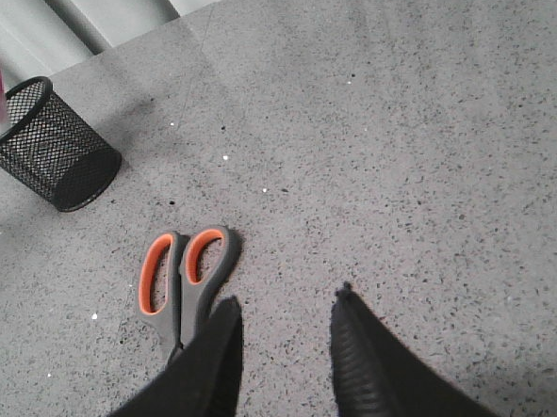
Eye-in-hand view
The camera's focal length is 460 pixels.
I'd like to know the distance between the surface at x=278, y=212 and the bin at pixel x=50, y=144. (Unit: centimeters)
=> 22.6 centimetres
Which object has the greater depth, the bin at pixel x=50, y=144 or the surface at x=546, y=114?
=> the bin at pixel x=50, y=144
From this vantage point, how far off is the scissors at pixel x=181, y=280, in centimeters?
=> 32.2 centimetres
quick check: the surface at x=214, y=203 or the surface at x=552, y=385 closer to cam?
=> the surface at x=552, y=385
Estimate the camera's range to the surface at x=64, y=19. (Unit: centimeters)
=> 66.0 centimetres
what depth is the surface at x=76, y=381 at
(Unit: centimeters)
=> 31.6 centimetres
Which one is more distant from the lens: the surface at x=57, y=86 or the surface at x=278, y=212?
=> the surface at x=57, y=86
